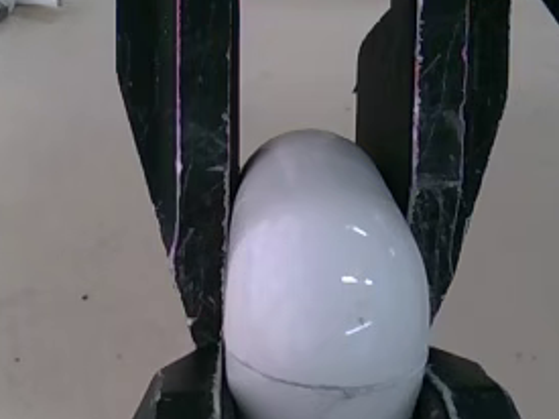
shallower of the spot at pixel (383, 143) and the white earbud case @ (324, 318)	the white earbud case @ (324, 318)
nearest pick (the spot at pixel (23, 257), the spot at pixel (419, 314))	the spot at pixel (419, 314)
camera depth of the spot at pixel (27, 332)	17.3 cm
